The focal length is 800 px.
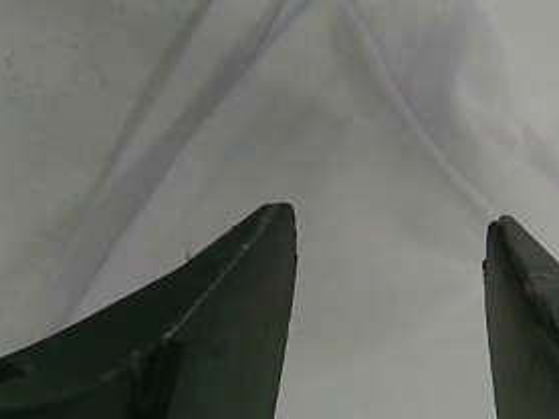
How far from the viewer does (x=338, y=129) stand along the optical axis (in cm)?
20.2

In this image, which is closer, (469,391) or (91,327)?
(91,327)

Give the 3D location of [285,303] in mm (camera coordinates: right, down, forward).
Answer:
(2, 17, 148)

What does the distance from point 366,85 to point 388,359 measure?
0.286 feet

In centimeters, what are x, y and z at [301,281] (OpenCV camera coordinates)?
(0.7, 1.9, 21.9)

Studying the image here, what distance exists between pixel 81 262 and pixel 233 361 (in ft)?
0.332

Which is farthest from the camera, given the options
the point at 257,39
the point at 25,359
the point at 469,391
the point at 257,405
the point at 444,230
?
the point at 469,391

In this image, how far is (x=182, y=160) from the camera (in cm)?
19.5

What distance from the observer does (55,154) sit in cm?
18.7

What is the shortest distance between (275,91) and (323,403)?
0.323 feet

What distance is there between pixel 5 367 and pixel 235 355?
0.107 feet

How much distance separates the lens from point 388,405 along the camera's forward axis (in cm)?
24.8

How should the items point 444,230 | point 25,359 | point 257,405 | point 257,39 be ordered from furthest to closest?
point 444,230 > point 257,39 > point 257,405 > point 25,359

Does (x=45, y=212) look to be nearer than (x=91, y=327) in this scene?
No

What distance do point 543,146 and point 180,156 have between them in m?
0.103

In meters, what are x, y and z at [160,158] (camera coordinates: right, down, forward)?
(-0.027, -0.012, 0.194)

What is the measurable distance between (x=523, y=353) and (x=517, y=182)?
0.137m

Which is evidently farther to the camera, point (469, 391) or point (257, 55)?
point (469, 391)

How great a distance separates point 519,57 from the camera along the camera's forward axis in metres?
0.207

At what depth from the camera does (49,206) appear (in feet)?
0.630

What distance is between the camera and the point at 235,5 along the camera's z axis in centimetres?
18.1

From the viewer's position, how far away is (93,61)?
18.0 centimetres

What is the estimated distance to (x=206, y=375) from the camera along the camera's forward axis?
0.096 metres
